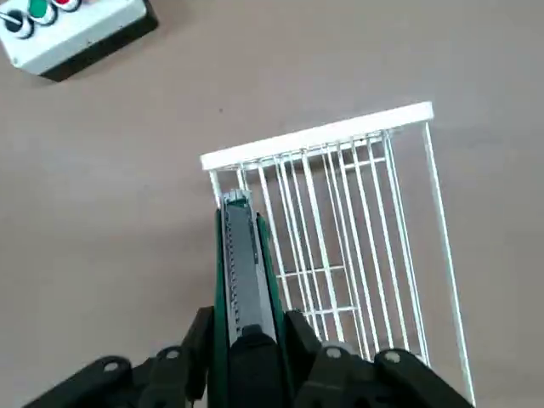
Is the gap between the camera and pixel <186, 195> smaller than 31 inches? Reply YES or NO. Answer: YES
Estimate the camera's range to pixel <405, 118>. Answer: 9.1 inches
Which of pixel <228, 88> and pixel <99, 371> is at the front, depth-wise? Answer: pixel <99, 371>
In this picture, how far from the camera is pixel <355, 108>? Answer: 16.0 inches
